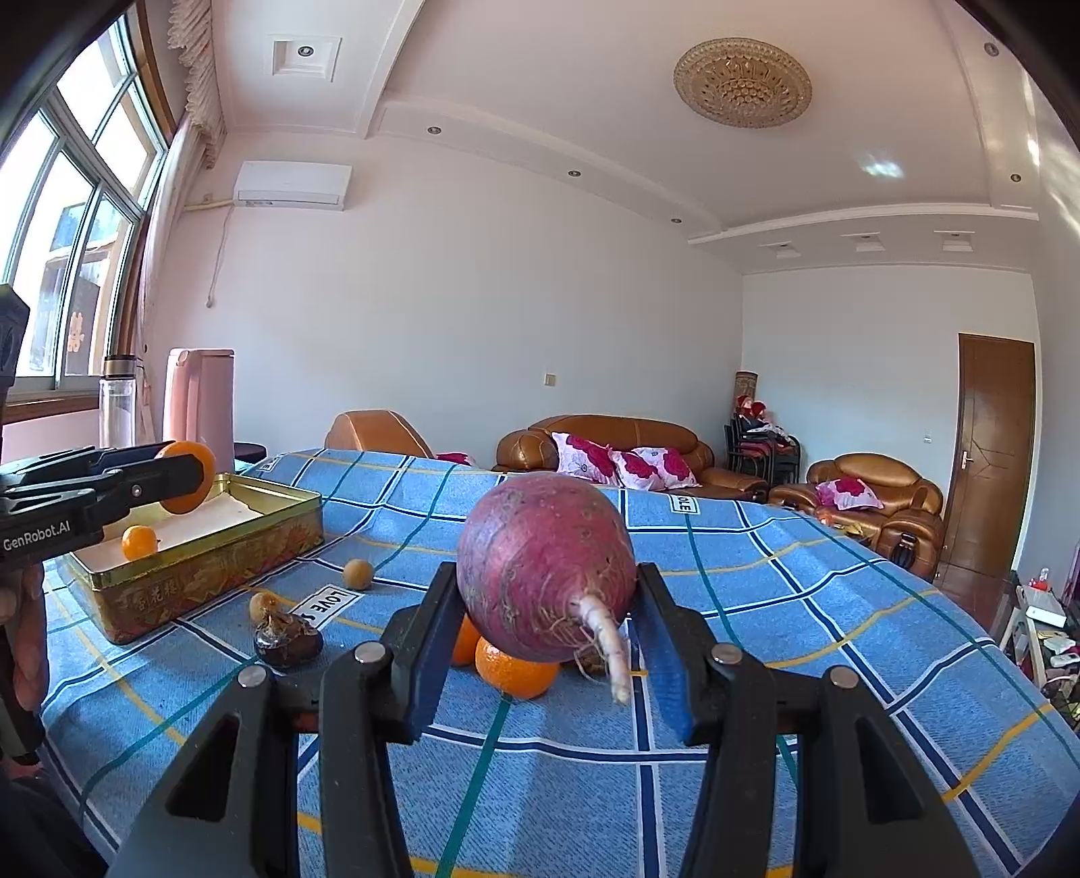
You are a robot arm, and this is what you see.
Was the camera aimed too far right to have the pink kettle centred?
Answer: yes
Rotate the picture 90 degrees anticlockwise: which edge, top or bottom, is the small tan round fruit at (358,574) now closer to?
Answer: bottom
Splitting the image down the middle, would the right piece hold more or less of the pink kettle than the left piece?
Answer: less
If you cut out the round purple-red radish and the small tan round fruit at (358,574) and pasted them in a row reversing their left-to-right order, which would be leftmost, the round purple-red radish or the small tan round fruit at (358,574)?
Answer: the round purple-red radish
With one ping from a sonar on the camera, would it pick up the echo off the pink kettle after the one off the round purple-red radish?
Answer: yes
